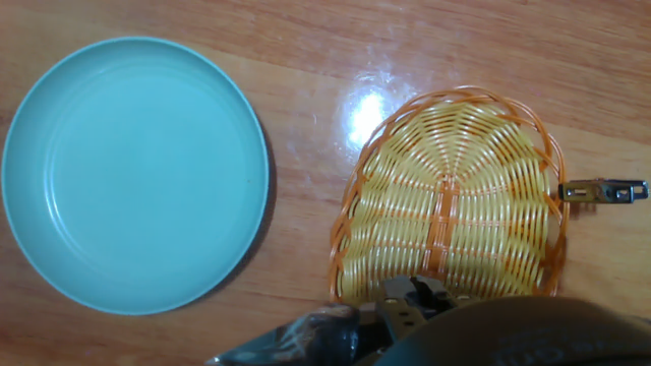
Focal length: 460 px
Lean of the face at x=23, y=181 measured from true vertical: 43°
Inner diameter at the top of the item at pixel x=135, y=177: 0.191 metres
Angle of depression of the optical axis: 85°
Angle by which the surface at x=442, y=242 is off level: 2°
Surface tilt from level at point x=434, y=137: 25°
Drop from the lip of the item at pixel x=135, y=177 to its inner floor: 0.024 metres
